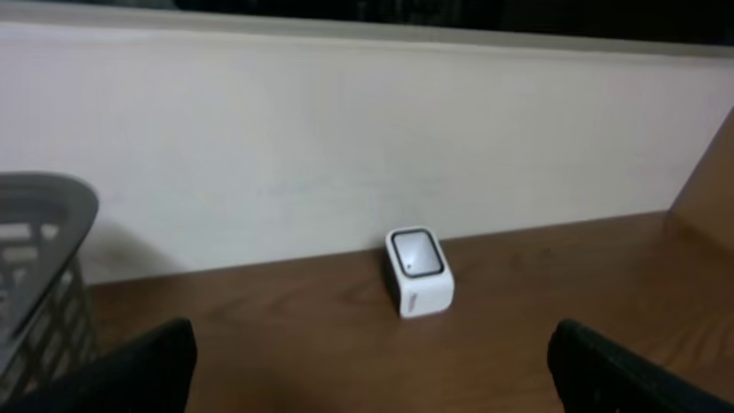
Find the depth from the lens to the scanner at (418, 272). approx. 57.1 cm
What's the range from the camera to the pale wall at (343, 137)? approx. 54.7 cm
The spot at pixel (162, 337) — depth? approx. 8.2 cm
